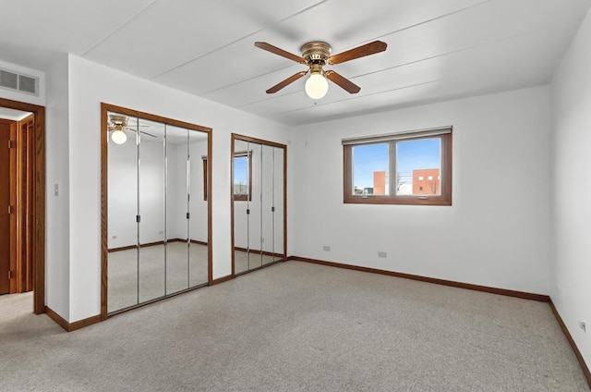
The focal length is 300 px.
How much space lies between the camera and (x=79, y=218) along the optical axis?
2.88m

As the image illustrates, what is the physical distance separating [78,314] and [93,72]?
236 centimetres

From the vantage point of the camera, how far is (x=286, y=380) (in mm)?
2104

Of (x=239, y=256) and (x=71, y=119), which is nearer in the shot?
(x=71, y=119)

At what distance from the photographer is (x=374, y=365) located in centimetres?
229

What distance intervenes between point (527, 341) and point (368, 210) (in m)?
2.66

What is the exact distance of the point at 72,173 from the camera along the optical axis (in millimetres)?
2834

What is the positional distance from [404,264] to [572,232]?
7.46 ft

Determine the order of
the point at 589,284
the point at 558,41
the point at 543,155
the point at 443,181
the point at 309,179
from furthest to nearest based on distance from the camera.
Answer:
the point at 309,179, the point at 443,181, the point at 543,155, the point at 558,41, the point at 589,284

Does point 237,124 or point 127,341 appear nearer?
point 127,341

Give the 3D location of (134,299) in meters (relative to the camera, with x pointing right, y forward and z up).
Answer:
(-1.81, 3.38, -1.16)

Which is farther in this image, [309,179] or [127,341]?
[309,179]

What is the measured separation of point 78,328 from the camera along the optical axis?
285cm

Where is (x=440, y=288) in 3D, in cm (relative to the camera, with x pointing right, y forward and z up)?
(198, 409, -126)

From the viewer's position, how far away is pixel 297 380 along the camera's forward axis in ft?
6.91

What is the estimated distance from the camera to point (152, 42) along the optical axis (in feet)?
8.47

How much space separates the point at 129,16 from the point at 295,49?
4.28 feet

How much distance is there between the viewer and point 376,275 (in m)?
4.72

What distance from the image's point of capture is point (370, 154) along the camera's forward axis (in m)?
5.04

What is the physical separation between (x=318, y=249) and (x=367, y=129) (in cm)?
227

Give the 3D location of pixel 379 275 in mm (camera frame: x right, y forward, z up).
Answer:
(1326, 4719, -1253)

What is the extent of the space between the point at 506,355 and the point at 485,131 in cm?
273

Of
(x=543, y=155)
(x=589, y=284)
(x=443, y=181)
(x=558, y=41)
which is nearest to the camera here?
(x=589, y=284)
